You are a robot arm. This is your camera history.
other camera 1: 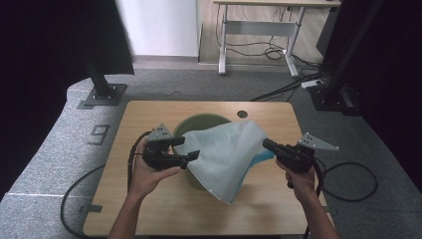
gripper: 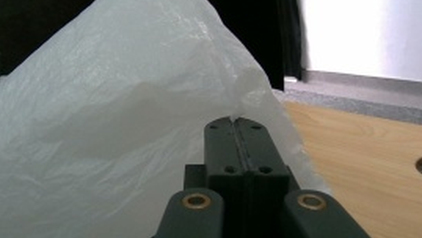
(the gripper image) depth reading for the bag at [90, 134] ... 0.13 meters.
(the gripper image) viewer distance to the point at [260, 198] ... 0.08 meters.
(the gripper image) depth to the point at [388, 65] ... 1.73 meters.
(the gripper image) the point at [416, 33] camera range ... 1.58 meters.
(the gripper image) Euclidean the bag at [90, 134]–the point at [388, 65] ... 1.88 meters.
